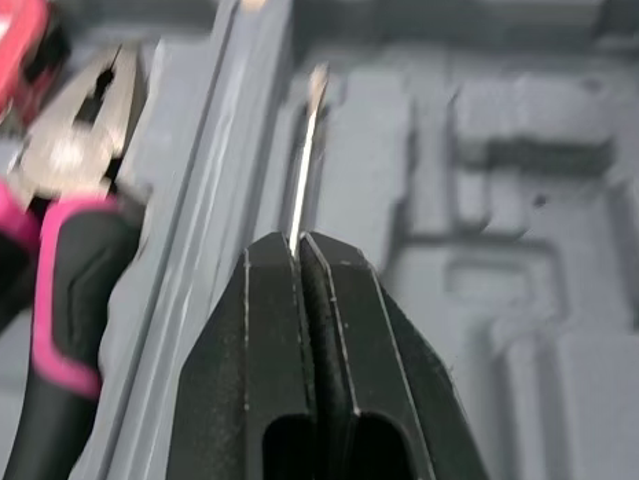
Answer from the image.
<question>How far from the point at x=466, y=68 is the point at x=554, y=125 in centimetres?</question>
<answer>I'd say 3.5cm.</answer>
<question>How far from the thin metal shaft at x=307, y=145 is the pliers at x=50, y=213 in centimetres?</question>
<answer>I'd say 5.7cm.</answer>
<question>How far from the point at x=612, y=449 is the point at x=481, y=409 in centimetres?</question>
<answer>I'd say 2.2cm.</answer>
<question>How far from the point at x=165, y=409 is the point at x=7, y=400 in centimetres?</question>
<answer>I'd say 4.5cm.</answer>
